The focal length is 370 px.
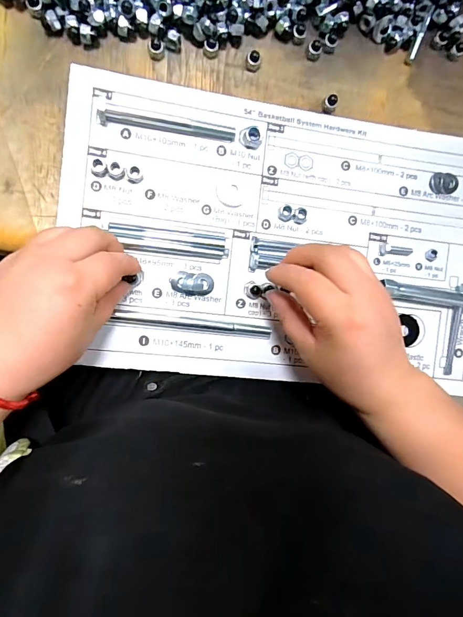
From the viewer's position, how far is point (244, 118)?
0.32 metres

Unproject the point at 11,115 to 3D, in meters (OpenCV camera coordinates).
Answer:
(-0.177, -0.155, 0.294)

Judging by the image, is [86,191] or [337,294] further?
[86,191]

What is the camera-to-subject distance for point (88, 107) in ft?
0.96

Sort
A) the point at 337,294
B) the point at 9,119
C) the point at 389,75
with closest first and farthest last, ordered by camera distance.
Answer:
the point at 337,294
the point at 9,119
the point at 389,75

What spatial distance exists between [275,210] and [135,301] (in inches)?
5.76

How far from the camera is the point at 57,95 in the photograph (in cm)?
29.8

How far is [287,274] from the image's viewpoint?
0.26m

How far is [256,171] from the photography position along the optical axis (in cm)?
32.2

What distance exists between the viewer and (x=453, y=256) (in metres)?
0.35

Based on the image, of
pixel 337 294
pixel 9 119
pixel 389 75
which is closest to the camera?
pixel 337 294

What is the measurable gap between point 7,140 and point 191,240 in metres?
0.17

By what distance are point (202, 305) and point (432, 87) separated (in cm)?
30.2

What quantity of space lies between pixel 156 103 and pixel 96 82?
0.05 meters

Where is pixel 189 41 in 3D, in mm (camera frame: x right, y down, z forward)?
(-36, -226, 310)

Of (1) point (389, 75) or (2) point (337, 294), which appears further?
(1) point (389, 75)

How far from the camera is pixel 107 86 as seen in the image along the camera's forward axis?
296mm

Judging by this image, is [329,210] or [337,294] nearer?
[337,294]

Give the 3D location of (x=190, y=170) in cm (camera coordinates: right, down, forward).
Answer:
(-3.5, -11.8, 31.3)

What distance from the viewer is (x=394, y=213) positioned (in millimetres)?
343

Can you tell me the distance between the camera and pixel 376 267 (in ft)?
1.12

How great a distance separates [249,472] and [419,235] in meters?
0.28
